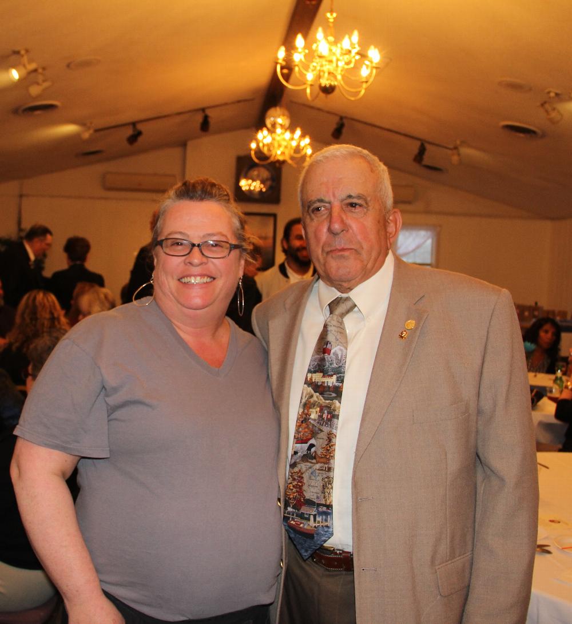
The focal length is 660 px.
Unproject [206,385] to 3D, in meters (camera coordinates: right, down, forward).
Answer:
(-0.20, 0.19, 1.66)

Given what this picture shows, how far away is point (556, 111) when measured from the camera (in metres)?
6.07

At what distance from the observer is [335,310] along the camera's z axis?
5.93 feet

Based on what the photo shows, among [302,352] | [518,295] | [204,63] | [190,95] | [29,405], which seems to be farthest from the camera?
[518,295]

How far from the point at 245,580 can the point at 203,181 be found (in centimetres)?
103

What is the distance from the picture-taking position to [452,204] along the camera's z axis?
12.1m

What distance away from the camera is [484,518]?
1.63 metres

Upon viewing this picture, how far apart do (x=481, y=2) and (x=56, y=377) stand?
4.34m

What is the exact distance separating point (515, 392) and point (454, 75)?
212 inches

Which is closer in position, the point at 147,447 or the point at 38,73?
the point at 147,447

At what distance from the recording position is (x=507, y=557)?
62.2 inches

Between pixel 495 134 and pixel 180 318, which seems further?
pixel 495 134

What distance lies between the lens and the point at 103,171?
11898mm

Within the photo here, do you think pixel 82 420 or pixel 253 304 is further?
pixel 253 304

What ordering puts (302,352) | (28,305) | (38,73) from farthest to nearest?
1. (38,73)
2. (28,305)
3. (302,352)

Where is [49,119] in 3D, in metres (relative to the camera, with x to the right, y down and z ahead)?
(-2.76, -2.24, 7.65)

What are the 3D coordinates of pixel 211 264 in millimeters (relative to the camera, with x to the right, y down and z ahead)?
(-195, -125, 1729)

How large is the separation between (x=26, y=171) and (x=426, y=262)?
7.23 metres

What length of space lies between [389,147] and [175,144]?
3.95 metres

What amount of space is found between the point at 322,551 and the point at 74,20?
4494 millimetres

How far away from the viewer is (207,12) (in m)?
5.53

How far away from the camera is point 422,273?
1.78 meters

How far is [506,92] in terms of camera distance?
6.28 metres
